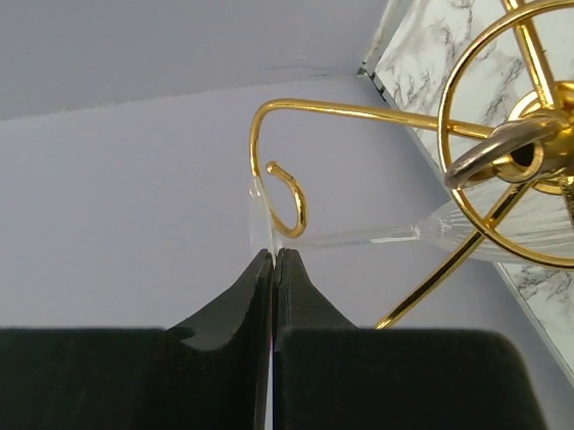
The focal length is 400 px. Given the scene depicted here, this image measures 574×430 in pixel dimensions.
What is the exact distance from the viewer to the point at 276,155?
527mm

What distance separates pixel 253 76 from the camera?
1.857ft

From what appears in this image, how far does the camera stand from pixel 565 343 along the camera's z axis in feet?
1.39

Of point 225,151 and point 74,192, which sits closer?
point 74,192

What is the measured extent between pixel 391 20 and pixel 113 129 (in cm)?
39.7

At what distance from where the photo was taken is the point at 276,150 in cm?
53.1

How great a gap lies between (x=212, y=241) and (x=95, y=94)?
23.0 cm

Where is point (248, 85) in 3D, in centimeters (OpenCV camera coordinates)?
(-5.5, -18.7, 57.6)

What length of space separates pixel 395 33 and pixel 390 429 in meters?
0.59

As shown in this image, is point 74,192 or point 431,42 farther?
point 431,42

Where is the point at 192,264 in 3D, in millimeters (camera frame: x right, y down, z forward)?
(-99, 51, 425)

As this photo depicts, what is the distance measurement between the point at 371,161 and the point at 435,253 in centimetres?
15.3

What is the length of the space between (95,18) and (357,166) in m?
0.35

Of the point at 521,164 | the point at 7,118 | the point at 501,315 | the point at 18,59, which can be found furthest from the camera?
the point at 501,315

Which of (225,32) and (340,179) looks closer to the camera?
(225,32)

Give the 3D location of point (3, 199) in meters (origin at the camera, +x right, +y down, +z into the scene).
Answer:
(-0.287, -0.016, 0.409)

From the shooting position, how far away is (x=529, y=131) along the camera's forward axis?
7.7 cm

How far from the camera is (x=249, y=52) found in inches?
20.78

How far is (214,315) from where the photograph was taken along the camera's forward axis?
0.280ft

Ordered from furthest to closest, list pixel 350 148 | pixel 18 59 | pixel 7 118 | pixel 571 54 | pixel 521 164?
pixel 350 148, pixel 7 118, pixel 18 59, pixel 571 54, pixel 521 164

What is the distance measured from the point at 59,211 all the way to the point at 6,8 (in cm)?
19.3

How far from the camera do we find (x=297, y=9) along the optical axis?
19.66 inches

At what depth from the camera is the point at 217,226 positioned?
17.90 inches
